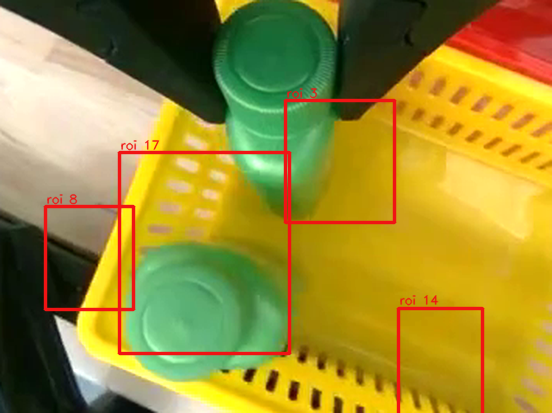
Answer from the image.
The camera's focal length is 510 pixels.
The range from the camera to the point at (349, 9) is 3.2 inches.
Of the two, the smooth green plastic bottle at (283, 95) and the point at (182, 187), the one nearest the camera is the smooth green plastic bottle at (283, 95).
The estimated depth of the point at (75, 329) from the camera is 7.7 inches.
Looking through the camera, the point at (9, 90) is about 8.2 inches away.
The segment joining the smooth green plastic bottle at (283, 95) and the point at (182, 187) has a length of 3.4 inches.
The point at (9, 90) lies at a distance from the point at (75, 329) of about 3.8 inches.
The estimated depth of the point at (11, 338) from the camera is 6.4 inches.
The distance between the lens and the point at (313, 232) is 7.6 inches.
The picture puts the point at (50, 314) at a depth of 7.1 inches.
